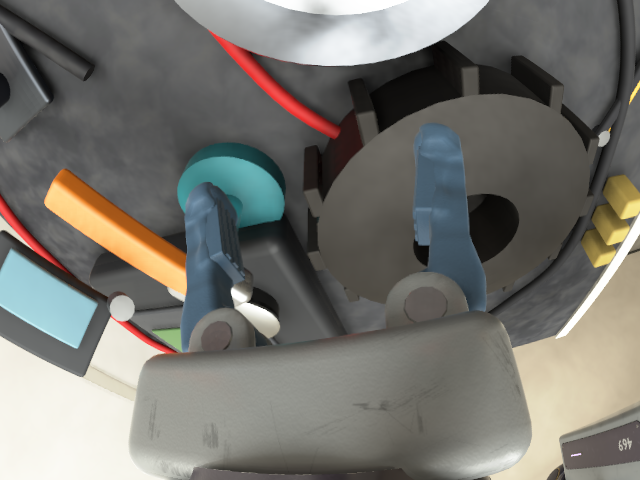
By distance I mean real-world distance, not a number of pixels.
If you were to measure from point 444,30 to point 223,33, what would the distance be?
0.107 meters

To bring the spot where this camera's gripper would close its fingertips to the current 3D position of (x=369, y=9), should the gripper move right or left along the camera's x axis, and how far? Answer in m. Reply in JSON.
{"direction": "right", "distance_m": 0.023}

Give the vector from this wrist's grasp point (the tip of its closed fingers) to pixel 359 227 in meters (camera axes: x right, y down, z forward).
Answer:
(0.031, 0.016, 0.128)

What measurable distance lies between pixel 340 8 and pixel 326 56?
0.027 meters

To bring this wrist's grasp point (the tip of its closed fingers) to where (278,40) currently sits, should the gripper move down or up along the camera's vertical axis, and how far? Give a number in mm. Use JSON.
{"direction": "up", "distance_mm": 69}

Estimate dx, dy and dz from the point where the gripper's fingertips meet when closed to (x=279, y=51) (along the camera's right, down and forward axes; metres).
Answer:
(-0.019, -0.066, 0.017)

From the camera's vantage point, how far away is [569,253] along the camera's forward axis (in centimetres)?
36.4

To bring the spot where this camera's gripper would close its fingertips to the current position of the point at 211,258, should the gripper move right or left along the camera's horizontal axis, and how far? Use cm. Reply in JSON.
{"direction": "left", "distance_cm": 3.3}

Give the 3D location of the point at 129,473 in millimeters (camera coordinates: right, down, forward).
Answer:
(-671, 823, 785)

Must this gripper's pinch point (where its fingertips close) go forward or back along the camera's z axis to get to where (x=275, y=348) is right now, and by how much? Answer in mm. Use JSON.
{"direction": "back", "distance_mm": 67}

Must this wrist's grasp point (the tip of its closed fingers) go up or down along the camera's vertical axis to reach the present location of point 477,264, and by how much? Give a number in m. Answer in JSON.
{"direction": "down", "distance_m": 0.031}

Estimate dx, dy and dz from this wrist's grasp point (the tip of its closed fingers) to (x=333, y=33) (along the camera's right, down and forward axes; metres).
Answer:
(0.007, -0.071, 0.009)

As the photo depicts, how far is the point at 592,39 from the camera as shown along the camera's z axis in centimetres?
16.6

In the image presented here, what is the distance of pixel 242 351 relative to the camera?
55 millimetres

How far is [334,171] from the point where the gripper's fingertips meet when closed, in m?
0.108

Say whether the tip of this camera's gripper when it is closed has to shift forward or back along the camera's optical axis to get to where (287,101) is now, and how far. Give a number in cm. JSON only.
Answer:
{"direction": "forward", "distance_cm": 10.1}

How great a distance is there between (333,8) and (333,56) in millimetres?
27

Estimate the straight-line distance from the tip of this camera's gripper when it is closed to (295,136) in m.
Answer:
0.152

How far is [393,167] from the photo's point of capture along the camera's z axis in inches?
8.11

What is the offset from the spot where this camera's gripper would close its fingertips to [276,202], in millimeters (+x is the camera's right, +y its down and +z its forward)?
(-37, -7, 159)
